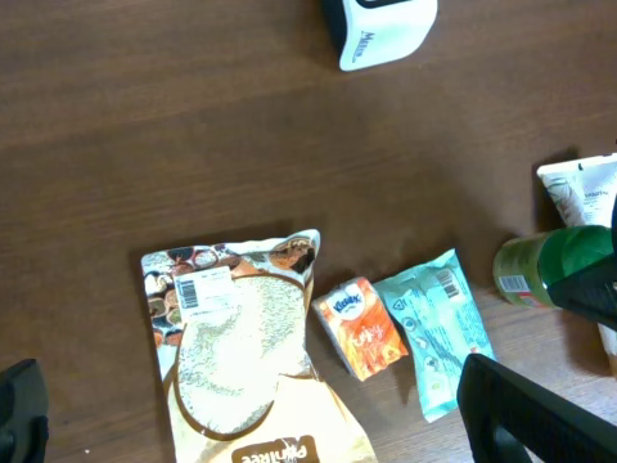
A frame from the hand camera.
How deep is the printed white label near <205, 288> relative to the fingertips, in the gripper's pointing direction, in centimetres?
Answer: Close to 22.9 centimetres.
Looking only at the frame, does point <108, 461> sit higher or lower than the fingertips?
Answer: In the frame, point <108, 461> appears lower than the fingertips.
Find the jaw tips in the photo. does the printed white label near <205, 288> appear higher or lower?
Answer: In the photo, the printed white label near <205, 288> appears higher than the jaw tips.
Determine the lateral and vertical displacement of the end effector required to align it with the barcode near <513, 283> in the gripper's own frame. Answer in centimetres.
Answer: You'd move 22.9 centimetres right and 13.0 centimetres down.
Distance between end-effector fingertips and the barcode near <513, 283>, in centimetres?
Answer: That's about 35.7 centimetres.
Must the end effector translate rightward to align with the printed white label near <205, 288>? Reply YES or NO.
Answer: NO
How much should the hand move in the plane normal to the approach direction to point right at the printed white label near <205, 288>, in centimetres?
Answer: You'd move 4.3 centimetres left and 12.8 centimetres down.
